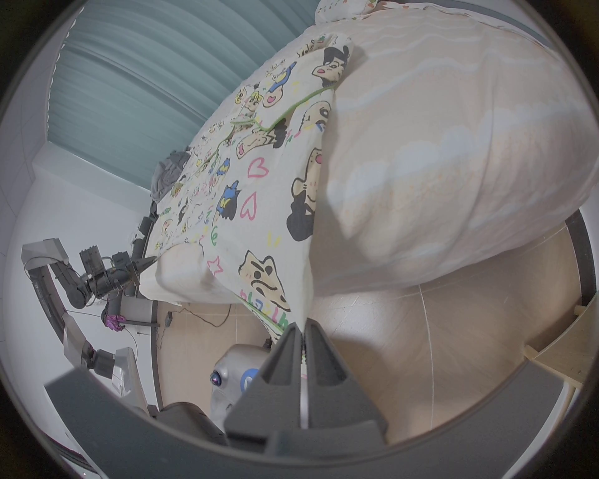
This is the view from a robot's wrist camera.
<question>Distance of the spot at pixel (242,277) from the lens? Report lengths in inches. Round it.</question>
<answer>4 in</answer>
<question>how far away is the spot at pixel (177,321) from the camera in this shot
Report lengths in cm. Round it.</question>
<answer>125 cm</answer>
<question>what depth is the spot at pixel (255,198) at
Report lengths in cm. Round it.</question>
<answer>11 cm</answer>
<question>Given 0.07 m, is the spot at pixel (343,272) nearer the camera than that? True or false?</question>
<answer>false</answer>
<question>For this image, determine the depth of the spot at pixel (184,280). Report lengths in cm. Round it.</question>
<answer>25 cm</answer>
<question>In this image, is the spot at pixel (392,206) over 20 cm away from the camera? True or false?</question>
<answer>false</answer>
